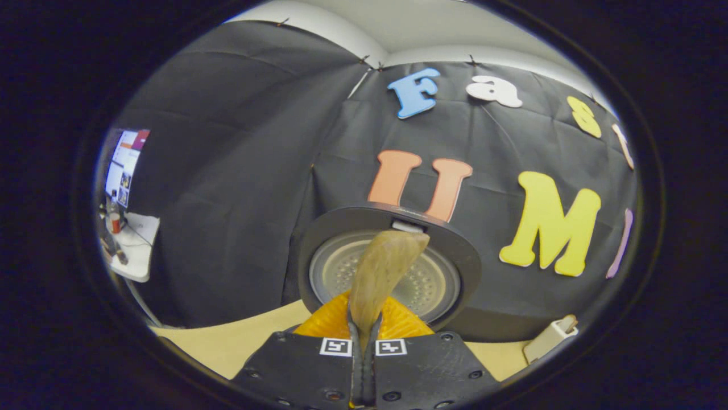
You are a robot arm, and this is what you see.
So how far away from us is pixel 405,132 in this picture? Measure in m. From the lens, pixel 405,132 is about 0.631m away.
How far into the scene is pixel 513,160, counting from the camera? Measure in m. As far as I can tell, pixel 513,160 is 0.414m from the camera.
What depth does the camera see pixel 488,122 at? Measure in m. Relative to the camera, pixel 488,122 sits at a depth of 0.464m.
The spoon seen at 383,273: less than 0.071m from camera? No
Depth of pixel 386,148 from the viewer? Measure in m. The camera is separated from pixel 386,148 by 0.660m.
